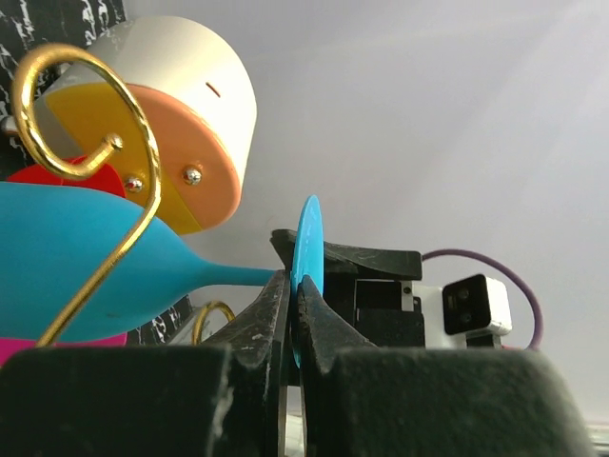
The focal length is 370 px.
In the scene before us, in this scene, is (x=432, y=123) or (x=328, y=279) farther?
(x=432, y=123)

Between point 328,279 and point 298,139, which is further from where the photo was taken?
point 298,139

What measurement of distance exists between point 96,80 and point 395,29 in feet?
1.553

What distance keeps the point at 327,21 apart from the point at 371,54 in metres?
0.094

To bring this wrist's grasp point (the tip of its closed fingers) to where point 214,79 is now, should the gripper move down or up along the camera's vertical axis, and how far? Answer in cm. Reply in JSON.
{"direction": "up", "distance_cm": 19.0}

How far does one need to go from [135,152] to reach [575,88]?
0.640 meters

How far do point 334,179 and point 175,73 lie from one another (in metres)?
0.376

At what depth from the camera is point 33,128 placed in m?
0.086

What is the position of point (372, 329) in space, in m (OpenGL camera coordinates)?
(0.055, -0.073, -0.276)

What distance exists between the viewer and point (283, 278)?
13.1 cm

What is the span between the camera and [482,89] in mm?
596

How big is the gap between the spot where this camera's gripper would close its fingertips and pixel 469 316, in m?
0.177

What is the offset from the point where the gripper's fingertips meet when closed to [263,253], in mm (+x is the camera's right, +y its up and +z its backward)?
(-70, -28, -626)

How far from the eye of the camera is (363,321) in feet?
0.919

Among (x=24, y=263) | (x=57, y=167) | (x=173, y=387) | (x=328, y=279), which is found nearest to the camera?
(x=173, y=387)

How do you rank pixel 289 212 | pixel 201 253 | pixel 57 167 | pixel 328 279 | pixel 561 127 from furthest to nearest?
1. pixel 201 253
2. pixel 289 212
3. pixel 561 127
4. pixel 328 279
5. pixel 57 167

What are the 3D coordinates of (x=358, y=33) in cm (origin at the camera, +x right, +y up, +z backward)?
(10.2, 33.1, -62.2)

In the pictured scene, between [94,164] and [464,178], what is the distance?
0.641 metres

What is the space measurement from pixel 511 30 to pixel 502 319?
1.710 feet

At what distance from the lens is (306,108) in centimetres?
67.2

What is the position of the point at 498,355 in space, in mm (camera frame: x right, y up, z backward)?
(18, -11, -33)

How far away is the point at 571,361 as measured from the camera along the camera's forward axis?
692 mm

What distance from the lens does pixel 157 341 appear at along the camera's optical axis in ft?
2.217

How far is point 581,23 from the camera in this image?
0.548m

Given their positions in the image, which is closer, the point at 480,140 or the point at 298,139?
the point at 480,140

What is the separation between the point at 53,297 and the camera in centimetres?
13.4

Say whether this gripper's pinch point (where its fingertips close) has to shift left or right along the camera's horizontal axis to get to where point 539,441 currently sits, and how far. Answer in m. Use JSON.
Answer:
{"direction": "right", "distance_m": 0.020}
